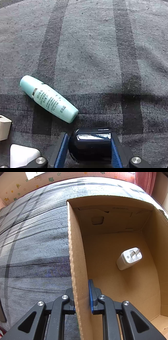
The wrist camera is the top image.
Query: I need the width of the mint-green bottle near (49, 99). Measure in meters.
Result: About 0.025 meters.
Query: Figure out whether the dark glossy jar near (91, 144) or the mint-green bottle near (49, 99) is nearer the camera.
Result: Looks like the dark glossy jar.
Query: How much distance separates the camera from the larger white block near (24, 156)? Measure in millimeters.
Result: Maybe 141 millimeters.
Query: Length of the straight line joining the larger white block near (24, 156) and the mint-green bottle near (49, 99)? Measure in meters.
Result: I get 0.083 meters.
